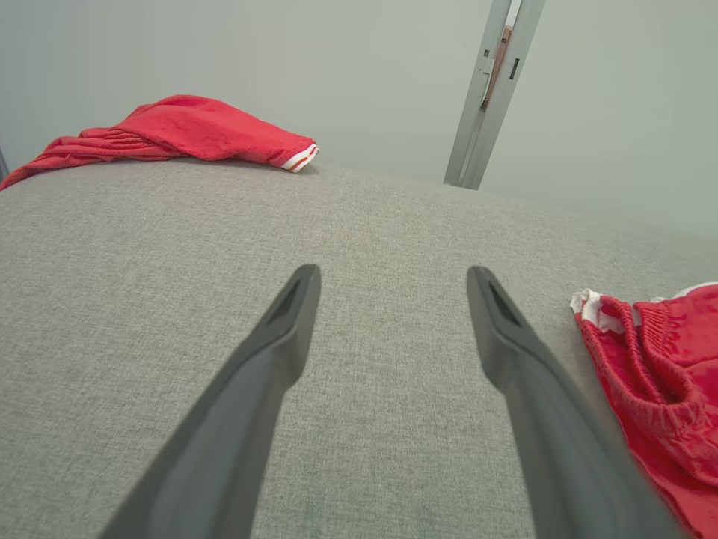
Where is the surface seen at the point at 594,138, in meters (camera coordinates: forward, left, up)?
(0.679, -0.463, 0.259)

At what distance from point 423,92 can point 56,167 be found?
57.0cm

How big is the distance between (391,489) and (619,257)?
32.6 cm

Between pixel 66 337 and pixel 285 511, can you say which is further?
pixel 66 337

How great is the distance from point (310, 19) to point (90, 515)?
0.705 meters

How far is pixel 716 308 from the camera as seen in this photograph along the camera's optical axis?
0.222 metres

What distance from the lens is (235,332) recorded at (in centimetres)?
22.4

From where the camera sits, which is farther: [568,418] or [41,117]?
[41,117]

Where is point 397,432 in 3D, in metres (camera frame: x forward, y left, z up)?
(0.189, -0.020, -0.083)

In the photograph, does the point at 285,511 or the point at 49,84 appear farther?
the point at 49,84

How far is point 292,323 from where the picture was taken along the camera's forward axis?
0.084 meters

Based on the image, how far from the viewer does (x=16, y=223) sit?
0.289m

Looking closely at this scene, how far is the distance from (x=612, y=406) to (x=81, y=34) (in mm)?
934

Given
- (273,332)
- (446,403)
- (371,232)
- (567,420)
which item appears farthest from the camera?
(371,232)

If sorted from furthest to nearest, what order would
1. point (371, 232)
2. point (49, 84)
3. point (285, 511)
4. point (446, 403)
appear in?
point (49, 84) > point (371, 232) > point (446, 403) > point (285, 511)

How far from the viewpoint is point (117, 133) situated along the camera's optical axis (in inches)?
15.24

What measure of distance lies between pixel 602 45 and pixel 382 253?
2.038 feet

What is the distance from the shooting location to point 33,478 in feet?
0.520

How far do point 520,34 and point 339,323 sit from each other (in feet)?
2.084

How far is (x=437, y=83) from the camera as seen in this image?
66.0cm

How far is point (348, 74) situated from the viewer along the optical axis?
2.175 feet

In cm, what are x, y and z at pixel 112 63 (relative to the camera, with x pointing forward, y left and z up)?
(67.9, 45.9, 38.4)

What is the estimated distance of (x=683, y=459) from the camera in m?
0.158
